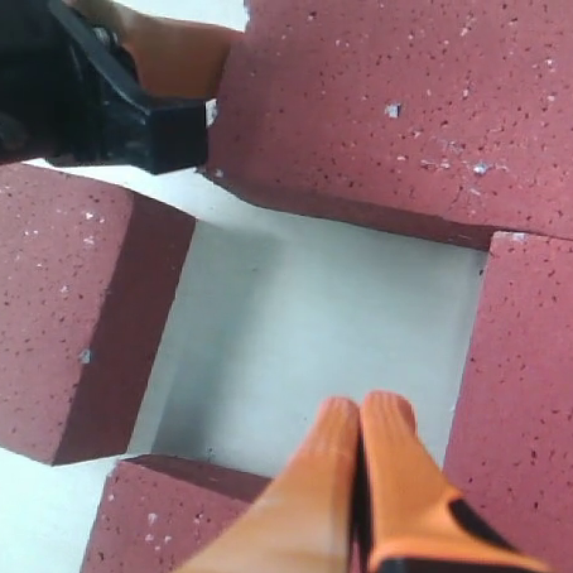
Operator: Lateral shift needed to align the end effector with the brick @ (73, 259)? (in cm) Round it.
Robot: left: 12 cm
Operator: What is the remaining forward travel for the fingers to reach the brick @ (73, 259)? (in cm) Round it.
Robot: 16 cm
